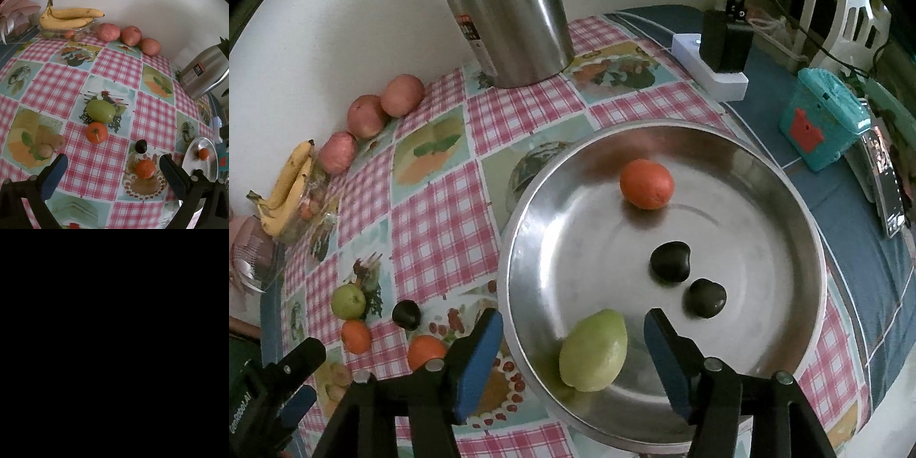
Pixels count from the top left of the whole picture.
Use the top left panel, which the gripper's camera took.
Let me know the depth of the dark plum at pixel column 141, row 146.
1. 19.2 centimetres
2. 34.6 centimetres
1.
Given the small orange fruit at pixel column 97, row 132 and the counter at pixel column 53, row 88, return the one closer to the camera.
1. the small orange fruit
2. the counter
1.
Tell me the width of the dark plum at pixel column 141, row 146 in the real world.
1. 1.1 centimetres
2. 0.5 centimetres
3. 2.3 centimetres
3.
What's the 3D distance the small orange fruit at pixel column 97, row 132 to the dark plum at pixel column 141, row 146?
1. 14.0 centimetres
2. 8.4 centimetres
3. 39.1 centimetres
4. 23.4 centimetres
2.
